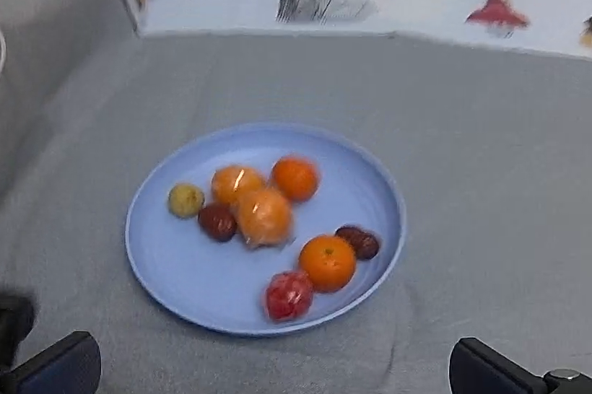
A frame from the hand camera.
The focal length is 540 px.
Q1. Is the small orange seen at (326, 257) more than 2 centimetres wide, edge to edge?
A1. yes

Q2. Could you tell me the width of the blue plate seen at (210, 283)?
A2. 19.9 centimetres

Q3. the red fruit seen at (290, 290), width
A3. 3.2 centimetres

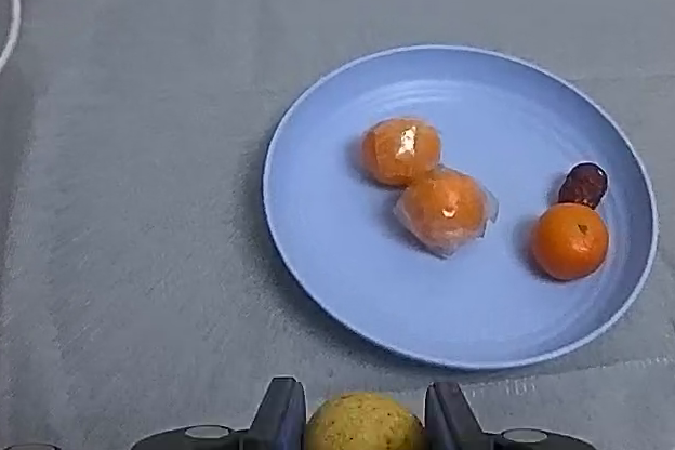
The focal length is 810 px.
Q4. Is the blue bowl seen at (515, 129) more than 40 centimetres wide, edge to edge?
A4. no

